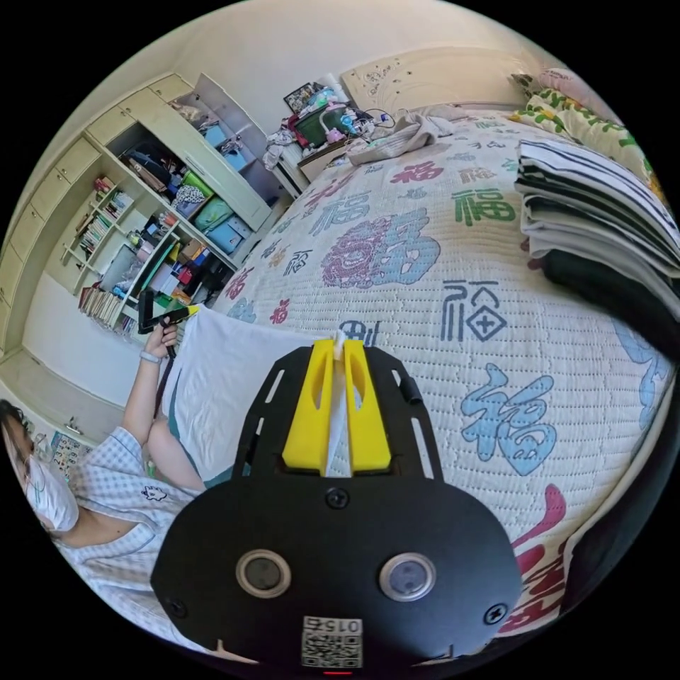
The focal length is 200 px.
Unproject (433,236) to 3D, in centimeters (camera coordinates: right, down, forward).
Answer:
(12.5, -14.2, 22.6)

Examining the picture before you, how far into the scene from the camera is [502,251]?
0.167m

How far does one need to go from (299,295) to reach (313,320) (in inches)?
2.56

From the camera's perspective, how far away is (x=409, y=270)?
0.223 m

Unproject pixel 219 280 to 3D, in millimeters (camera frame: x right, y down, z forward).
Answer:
(-1237, -639, 1763)

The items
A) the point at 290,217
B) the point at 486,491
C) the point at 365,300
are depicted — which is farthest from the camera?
the point at 290,217

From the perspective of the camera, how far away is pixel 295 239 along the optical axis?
0.435 metres

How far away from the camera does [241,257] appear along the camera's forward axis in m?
1.942

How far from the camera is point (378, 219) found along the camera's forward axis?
30.7 centimetres

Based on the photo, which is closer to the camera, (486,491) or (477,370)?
(486,491)

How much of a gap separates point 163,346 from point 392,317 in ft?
1.942

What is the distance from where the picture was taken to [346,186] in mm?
468

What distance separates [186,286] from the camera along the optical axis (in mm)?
1817

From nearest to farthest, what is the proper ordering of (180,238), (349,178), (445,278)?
(445,278) → (349,178) → (180,238)

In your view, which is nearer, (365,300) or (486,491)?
(486,491)

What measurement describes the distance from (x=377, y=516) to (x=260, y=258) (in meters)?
0.608

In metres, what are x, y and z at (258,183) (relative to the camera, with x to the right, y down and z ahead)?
(-1.044, -2.032, 1.930)

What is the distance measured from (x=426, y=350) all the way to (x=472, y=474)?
0.380 feet

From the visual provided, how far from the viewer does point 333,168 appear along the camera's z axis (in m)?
0.704

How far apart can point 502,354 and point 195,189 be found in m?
2.530

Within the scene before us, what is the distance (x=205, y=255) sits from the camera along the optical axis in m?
1.601

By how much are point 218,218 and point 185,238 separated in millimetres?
415

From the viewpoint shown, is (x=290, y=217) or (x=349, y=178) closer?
(x=349, y=178)
